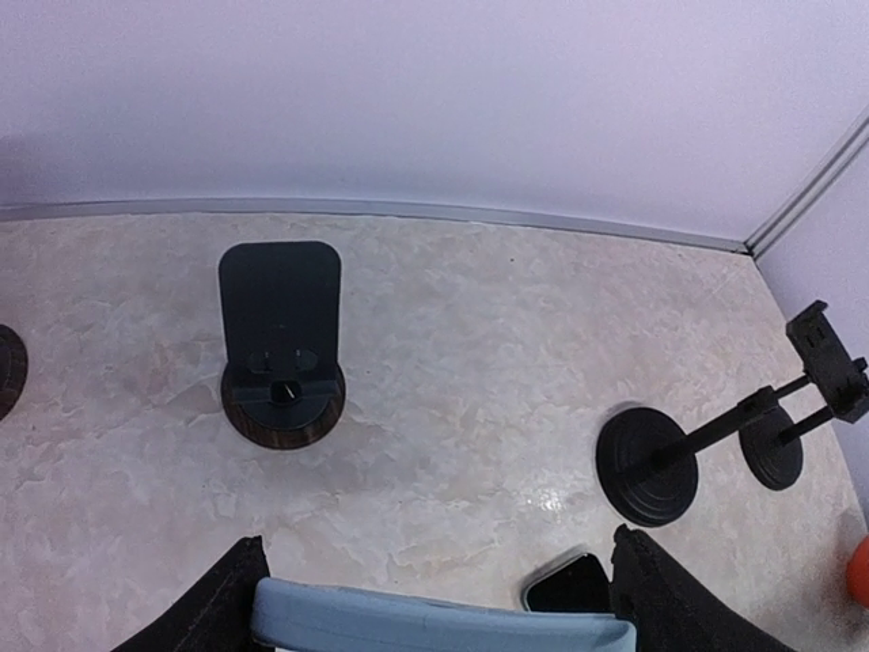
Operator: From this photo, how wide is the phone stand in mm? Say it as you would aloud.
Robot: Sixty-eight millimetres
